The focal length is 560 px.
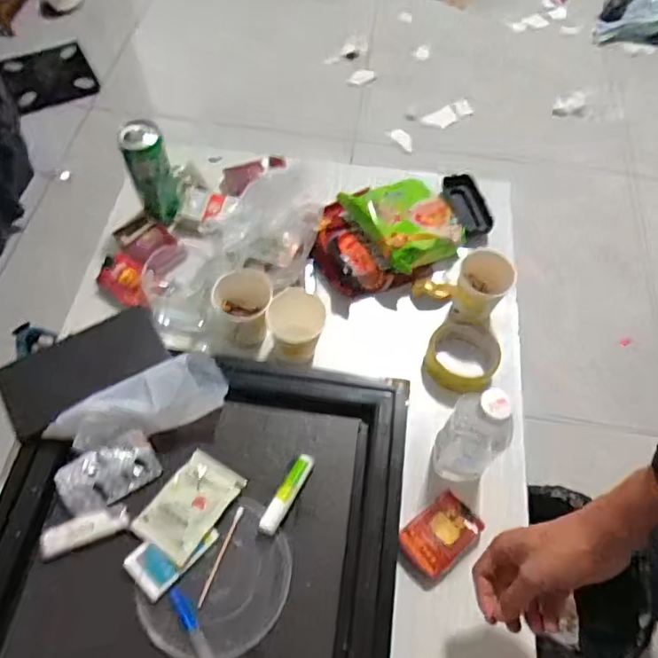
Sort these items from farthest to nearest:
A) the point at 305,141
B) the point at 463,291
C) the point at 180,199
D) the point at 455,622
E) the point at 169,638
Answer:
the point at 305,141, the point at 180,199, the point at 463,291, the point at 455,622, the point at 169,638

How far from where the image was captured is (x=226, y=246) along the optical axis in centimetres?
69.1

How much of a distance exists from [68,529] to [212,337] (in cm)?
28.5

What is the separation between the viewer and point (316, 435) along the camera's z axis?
613mm

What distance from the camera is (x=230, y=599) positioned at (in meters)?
0.526

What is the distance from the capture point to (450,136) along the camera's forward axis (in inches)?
65.59

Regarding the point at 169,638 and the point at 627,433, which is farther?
the point at 627,433

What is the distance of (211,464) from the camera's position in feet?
1.918

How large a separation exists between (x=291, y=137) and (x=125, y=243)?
1.090m

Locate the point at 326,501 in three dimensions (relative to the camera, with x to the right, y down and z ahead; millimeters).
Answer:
(-2, 179, 580)

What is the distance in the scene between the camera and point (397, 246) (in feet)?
2.408

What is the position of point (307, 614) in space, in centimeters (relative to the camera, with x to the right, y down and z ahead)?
(-2.1, 27.0, 52.9)

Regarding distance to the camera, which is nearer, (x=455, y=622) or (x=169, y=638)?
(x=169, y=638)

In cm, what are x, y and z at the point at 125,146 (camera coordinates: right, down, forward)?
(-26.0, -23.3, 71.5)

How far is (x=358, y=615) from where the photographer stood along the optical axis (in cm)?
53.4

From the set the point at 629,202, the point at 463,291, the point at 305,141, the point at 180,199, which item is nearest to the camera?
the point at 463,291

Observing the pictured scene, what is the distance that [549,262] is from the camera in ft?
5.043

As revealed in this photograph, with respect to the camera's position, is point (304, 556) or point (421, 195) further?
point (421, 195)

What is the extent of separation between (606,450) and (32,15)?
2.205m

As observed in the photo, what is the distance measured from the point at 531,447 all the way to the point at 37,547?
0.995 metres

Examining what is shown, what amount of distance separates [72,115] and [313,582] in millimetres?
1552

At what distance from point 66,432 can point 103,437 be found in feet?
0.136

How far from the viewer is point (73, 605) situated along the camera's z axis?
0.517 metres
